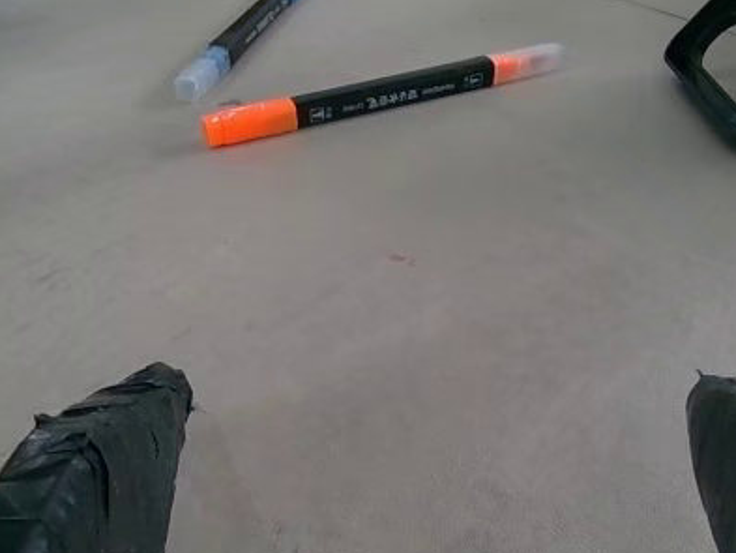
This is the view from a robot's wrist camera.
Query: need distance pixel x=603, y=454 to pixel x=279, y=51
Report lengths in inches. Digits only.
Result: 9.1
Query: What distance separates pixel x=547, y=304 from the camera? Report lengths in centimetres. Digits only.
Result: 18.9
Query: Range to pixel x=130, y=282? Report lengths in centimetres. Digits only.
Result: 20.2
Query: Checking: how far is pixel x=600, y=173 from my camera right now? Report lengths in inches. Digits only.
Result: 9.3
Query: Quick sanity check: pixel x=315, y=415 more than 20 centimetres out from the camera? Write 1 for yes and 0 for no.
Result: 0
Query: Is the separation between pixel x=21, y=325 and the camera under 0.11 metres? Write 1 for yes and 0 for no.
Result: 0
